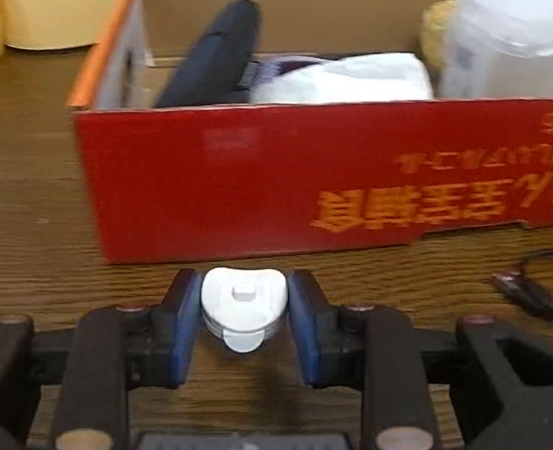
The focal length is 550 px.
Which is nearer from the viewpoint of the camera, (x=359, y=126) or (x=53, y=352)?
(x=53, y=352)

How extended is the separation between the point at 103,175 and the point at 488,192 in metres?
0.15

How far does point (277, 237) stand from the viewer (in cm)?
21.8

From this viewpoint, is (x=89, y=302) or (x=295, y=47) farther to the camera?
(x=295, y=47)

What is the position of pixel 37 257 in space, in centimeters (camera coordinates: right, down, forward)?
(-10.3, 1.6, 22.2)

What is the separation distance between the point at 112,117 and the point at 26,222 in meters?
0.10

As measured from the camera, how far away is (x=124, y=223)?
204 mm

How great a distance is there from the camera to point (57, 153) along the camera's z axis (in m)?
0.29

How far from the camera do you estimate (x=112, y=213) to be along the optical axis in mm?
200

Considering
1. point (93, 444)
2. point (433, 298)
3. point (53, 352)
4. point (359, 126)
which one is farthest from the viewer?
point (433, 298)

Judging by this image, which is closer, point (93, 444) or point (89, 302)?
point (93, 444)

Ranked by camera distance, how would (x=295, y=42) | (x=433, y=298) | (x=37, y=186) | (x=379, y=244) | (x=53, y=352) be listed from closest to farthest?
(x=53, y=352) < (x=433, y=298) < (x=379, y=244) < (x=37, y=186) < (x=295, y=42)

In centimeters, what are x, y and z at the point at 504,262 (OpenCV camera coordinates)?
(9.9, 1.8, 22.3)

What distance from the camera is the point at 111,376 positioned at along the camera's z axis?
7.9 centimetres

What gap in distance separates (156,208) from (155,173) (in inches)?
0.62

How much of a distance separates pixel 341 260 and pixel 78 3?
329 millimetres

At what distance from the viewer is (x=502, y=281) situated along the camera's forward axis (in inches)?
8.20

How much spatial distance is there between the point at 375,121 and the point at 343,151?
0.02 meters

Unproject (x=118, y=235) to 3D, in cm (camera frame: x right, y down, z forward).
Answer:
(-6.1, 0.5, 20.8)

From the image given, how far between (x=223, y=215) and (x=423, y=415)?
5.68 inches

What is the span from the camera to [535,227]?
239 millimetres

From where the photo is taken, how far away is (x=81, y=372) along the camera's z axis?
0.259 ft

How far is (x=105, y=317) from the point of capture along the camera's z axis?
0.321 feet
